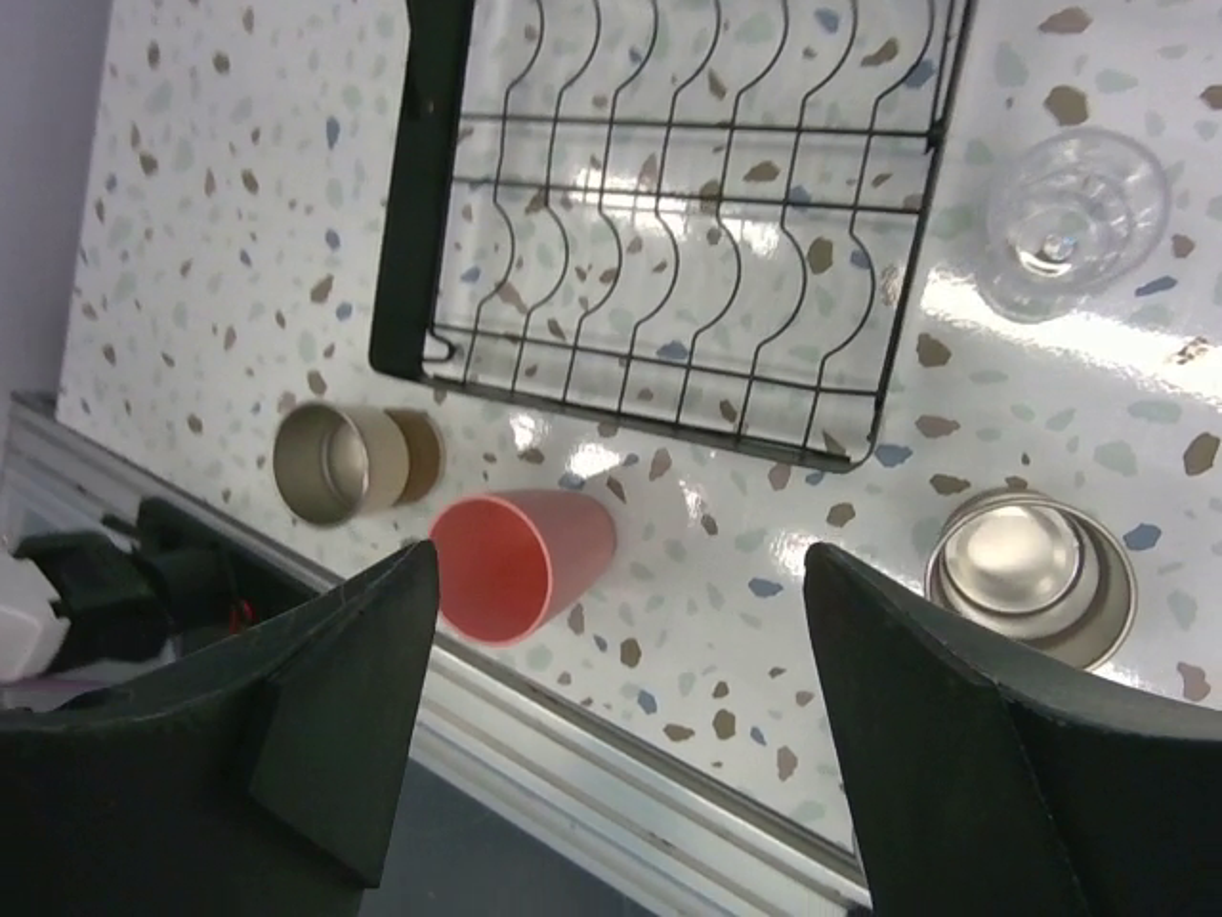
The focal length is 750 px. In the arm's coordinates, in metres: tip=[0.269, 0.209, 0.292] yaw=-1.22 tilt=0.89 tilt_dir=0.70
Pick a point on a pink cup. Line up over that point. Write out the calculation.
Pink cup: pixel (520, 553)
Going straight down, the gripper lands at: (822, 474)
Gap right in the image ≈ -0.167 m
Gap up in the image ≈ -0.049 m
Image right, in the arm's axes = (cos(yaw), sin(yaw)) = (cos(-1.22), sin(-1.22)) = (0.344, -0.939)
Image up, in the arm's axes = (-sin(yaw), cos(yaw)) = (0.939, 0.344)
Move = gap right × image right + gap up × image up = -0.167 × (0.344, -0.939) + (-0.049) × (0.939, 0.344) = (-0.103, 0.140) m
Target = tip + move = (0.269, 0.209) + (-0.103, 0.140) = (0.166, 0.349) m
Distance to move = √((-0.103)² + 0.140²) = 0.174 m
Lined up before moving (within 0.02 m)? 0.174 ≥ 0.02, so no
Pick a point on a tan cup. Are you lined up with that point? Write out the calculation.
Tan cup: pixel (319, 449)
Going straight down, the gripper lands at: (822, 474)
Gap right in the image ≈ -0.308 m
Gap up in the image ≈ 0.011 m
Image right, in the arm's axes = (cos(yaw), sin(yaw)) = (cos(-1.22), sin(-1.22)) = (0.344, -0.939)
Image up, in the arm's axes = (-sin(yaw), cos(yaw)) = (0.939, 0.344)
Move = gap right × image right + gap up × image up = -0.308 × (0.344, -0.939) + 0.011 × (0.939, 0.344) = (-0.096, 0.293) m
Target = tip + move = (0.269, 0.209) + (-0.096, 0.293) = (0.173, 0.502) m
Distance to move = √((-0.096)² + 0.293²) = 0.308 m
Lined up (within 0.02 m)? 0.308 ≥ 0.02, so no
